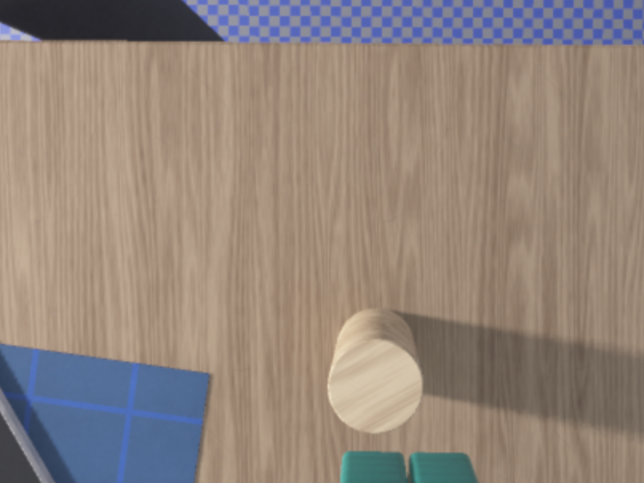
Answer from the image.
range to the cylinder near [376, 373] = 300 mm.
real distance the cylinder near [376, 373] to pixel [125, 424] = 163 mm.
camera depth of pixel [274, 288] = 377 mm.
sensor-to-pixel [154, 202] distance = 378 mm.
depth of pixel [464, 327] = 370 mm.
